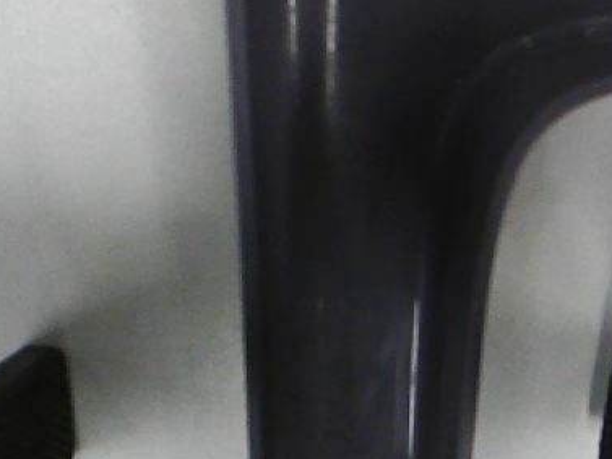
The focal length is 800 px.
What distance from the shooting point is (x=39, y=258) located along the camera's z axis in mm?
123

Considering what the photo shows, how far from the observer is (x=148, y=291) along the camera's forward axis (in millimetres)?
126

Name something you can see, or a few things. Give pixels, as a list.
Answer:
- handle (344, 248)

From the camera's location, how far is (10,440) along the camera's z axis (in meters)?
0.102

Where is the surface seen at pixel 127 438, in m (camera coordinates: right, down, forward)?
(-0.030, 0.035, 0.137)

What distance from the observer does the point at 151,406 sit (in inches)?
5.30

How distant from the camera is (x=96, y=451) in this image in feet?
0.451

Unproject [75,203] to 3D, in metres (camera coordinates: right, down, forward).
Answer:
(-0.034, -0.004, 0.119)

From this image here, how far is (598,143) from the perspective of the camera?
0.117m

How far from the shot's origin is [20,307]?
12.6cm

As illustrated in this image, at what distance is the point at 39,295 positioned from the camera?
125 millimetres
